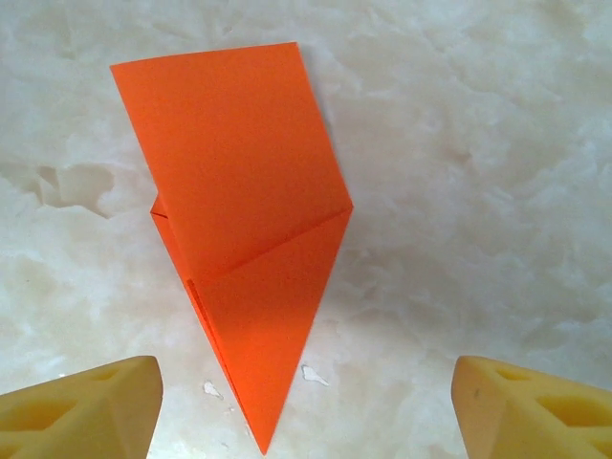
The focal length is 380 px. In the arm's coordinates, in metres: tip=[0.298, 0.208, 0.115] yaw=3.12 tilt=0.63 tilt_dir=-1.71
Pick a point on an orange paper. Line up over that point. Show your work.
Orange paper: at (251, 210)
Where the gripper would land: (289, 336)
Gap right in the picture: about -0.020 m
Gap up in the picture: about 0.062 m
Picture right, in the arm's axes = (cos(yaw), sin(yaw)) = (cos(3.12), sin(3.12)) = (-1.000, 0.022)
Picture up, in the arm's axes = (-sin(yaw), cos(yaw)) = (-0.022, -1.000)
Move = gap right * picture right + gap up * picture up = -0.020 * (-1.000, 0.022) + 0.062 * (-0.022, -1.000) = (0.019, -0.062) m
Target = tip + move = (0.298, 0.208) + (0.019, -0.062) = (0.317, 0.146) m
Length of the move = sqrt(0.019^2 + (-0.062)^2) = 0.065 m
Lined up before moving (within 0.02 m)? 0.065 >= 0.02, so no
